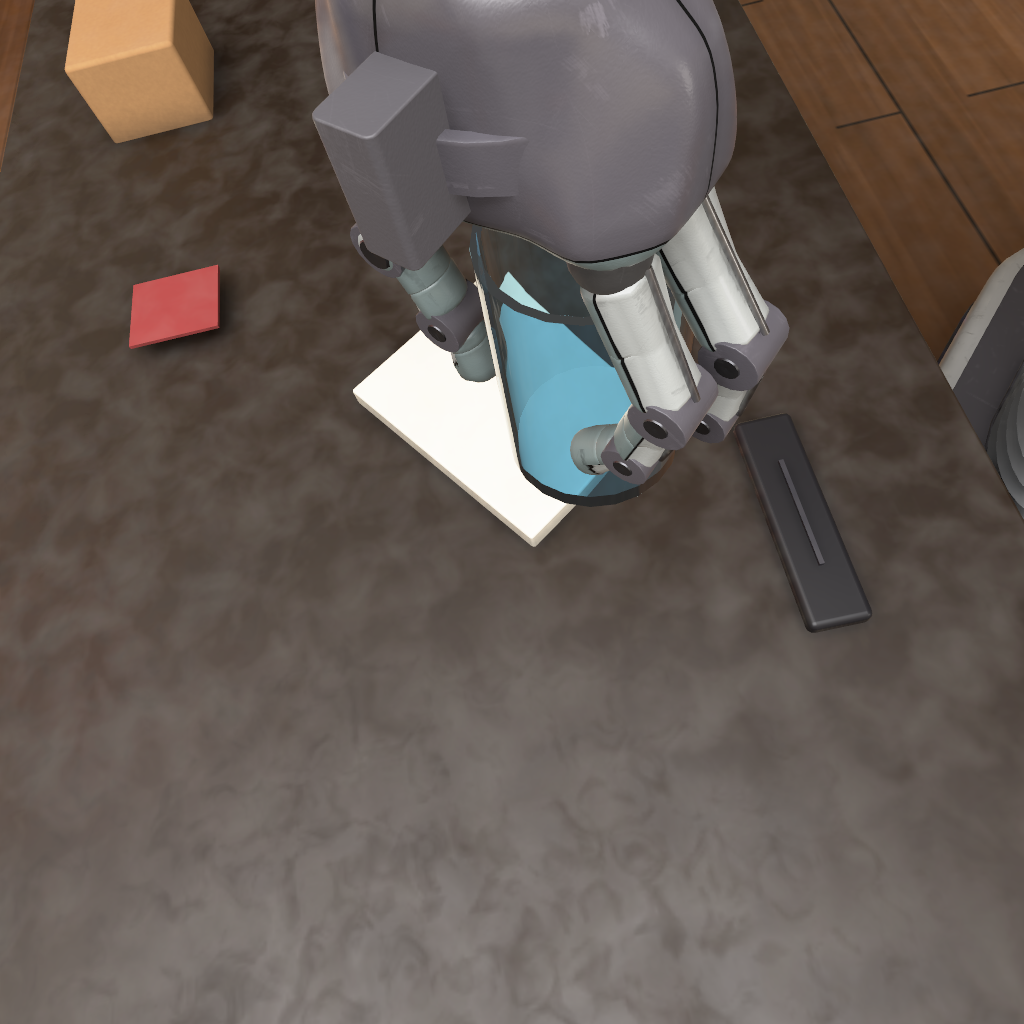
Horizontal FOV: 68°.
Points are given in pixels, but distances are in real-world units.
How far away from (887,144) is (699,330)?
1.569 metres

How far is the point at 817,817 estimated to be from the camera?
21.54 inches

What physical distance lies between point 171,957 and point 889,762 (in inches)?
21.86

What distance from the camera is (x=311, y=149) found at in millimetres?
954

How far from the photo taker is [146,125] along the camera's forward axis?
1.001 meters

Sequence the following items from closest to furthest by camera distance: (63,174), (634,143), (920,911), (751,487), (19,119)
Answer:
(634,143)
(920,911)
(751,487)
(63,174)
(19,119)

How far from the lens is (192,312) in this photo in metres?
0.823

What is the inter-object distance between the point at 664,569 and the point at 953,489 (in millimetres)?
254

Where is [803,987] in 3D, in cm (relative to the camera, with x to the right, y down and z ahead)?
(19.5, 31.8, 50.4)

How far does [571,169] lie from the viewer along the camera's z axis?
5.32 inches

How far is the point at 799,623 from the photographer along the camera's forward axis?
610 millimetres

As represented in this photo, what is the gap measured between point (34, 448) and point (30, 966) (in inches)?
19.40

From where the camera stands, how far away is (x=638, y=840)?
55.7 centimetres

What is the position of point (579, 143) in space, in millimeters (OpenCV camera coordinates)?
(12, -64, 132)

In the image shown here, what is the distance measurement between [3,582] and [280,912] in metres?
0.429

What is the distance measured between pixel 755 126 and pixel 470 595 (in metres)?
0.636

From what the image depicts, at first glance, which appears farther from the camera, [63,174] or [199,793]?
[63,174]

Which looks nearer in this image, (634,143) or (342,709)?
(634,143)

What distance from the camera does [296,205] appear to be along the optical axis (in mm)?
912

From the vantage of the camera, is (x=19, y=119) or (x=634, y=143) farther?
(x=19, y=119)

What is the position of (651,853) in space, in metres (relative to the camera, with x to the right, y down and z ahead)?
(0.102, 0.250, 0.552)

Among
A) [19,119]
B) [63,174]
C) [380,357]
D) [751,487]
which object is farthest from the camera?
[19,119]

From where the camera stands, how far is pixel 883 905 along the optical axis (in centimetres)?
51.8
